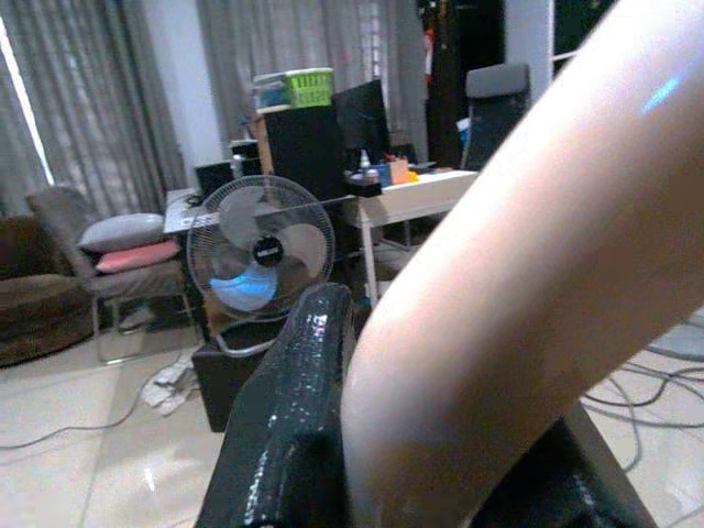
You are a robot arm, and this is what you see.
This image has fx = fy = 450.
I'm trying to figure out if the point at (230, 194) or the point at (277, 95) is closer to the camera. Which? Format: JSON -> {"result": "point at (230, 194)"}
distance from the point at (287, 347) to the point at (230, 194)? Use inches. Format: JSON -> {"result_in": 47.0}
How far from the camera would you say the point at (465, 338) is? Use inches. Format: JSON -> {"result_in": 2.5}
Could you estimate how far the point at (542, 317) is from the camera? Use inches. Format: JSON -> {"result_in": 2.4}
